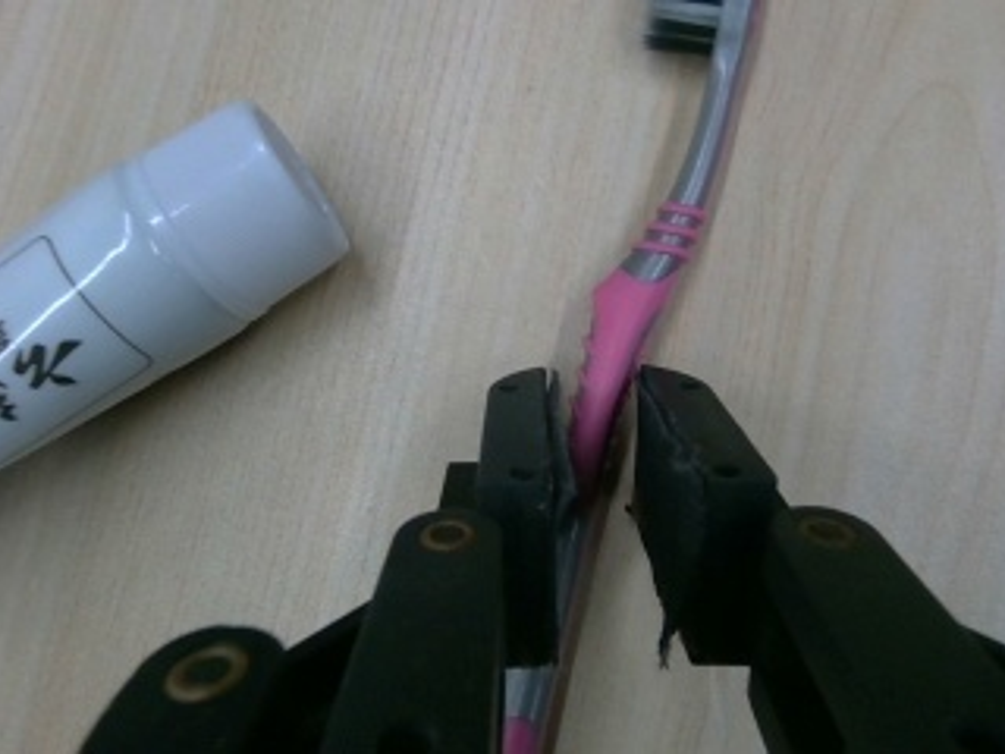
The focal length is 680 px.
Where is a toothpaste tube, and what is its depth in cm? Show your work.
Position in the image: (64, 315)
Opposite edges: (24, 233), (119, 399)
Span in pixels = sqrt((119 - 24)^2 + (399 - 233)^2) = 191 px
True span: about 2.5 cm
Depth = focal length * true span / span in pixels = 680 * 2.5 / 191 = 8.9 cm
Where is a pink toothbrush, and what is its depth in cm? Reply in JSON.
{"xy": [623, 337], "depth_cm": 9.4}
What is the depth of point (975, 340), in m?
0.11
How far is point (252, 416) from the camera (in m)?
0.12
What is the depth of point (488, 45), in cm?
12.0
